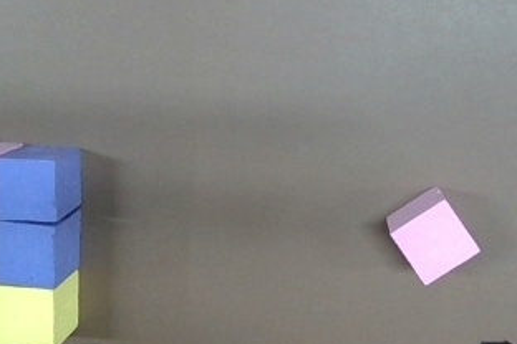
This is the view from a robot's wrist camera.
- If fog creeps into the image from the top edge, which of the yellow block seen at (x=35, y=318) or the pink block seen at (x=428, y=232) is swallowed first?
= the pink block
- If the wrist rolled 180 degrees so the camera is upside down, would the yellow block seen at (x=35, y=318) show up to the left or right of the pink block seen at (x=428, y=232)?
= right
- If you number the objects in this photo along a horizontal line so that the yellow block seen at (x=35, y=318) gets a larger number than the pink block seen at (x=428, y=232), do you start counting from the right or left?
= right
